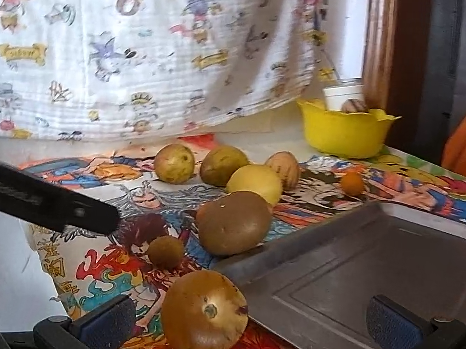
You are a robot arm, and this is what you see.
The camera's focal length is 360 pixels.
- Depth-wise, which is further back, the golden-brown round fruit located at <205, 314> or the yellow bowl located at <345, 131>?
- The yellow bowl
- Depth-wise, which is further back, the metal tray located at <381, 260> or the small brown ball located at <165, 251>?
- The metal tray
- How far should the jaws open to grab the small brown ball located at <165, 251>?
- 3.1 cm
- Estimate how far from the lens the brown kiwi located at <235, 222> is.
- 27.9 cm
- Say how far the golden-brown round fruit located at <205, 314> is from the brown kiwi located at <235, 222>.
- 10.9 cm
